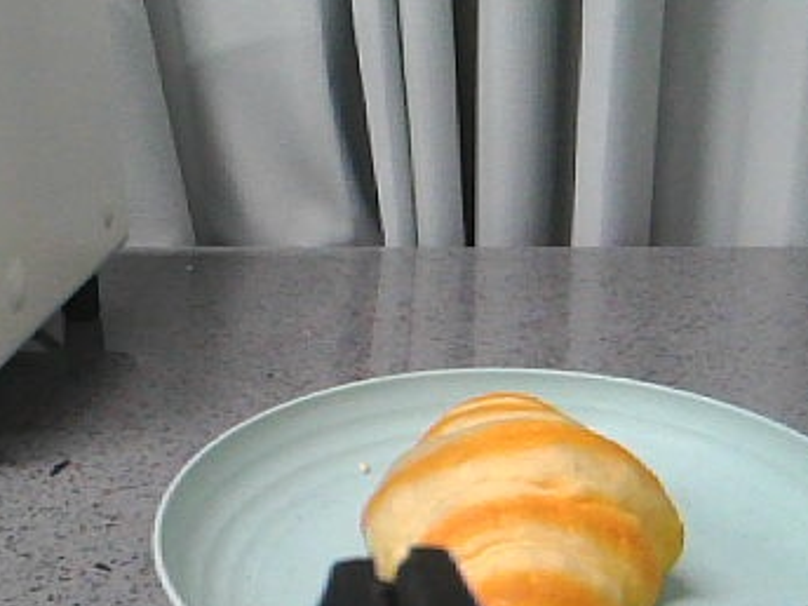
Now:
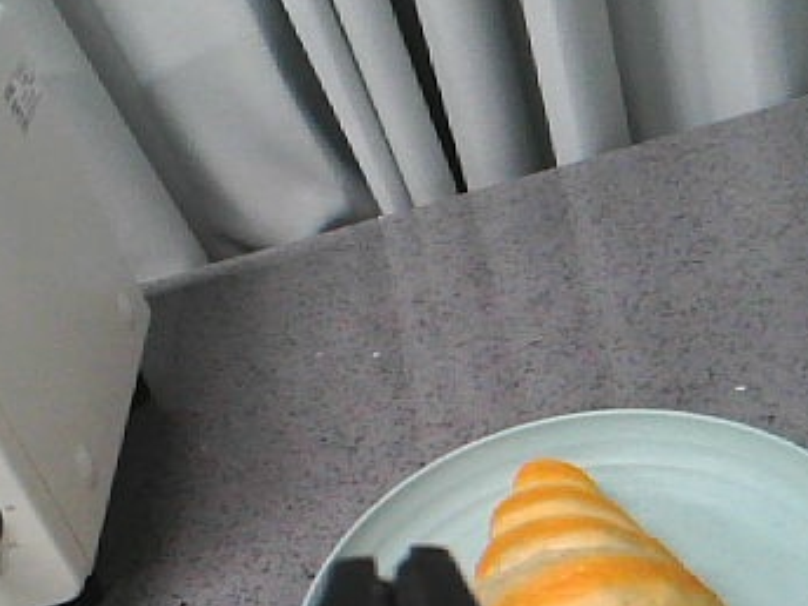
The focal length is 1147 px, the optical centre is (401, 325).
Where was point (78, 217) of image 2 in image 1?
[93, 87]
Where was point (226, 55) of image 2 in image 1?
[282, 46]
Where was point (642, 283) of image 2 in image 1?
[640, 331]
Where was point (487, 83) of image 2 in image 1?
[526, 146]
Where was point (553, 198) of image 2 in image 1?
[562, 264]
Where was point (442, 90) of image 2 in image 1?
[480, 142]
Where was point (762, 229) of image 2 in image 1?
[772, 318]
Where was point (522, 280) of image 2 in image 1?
[516, 308]
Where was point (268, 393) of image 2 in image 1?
[224, 336]
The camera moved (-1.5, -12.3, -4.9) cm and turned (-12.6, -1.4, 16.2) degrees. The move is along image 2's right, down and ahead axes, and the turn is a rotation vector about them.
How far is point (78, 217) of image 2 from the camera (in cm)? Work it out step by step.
Same point in image 1: (93, 87)
Lens distortion: small
Corrected for the turn = (93, 87) rotated by (12.6, 1.4, -16.2) degrees = (10, -86)
Disparity in y = -86 − 217 = -303 px
Pixels from centre = -86 − 325 = -411 px
Depth = (focal length × move down − pixels from centre × move ahead) / disparity = (1147 × (-12.3) − (-411) × (-4.9)) / (-303) = (-14108.1 − 2013.9) / (-303) = -16122 / (-303) = 53.2 cm
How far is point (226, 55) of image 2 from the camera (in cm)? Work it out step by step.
Same point in image 1: (282, 46)
Lens distortion: small
Corrected for the turn = (282, 46) rotated by (12.6, 1.4, -16.2) degrees = (186, -191)
Disparity in y = -191 − 55 = -246 px
Pixels from centre = -191 − 325 = -516 px
Depth = (focal length × move down − pixels from centre × move ahead) / disparity = (1147 × (-12.3) − (-516) × (-4.9)) / (-246) = (-14108.1 − 2528.4) / (-246) = -16636.5 / (-246) = 67.6 cm
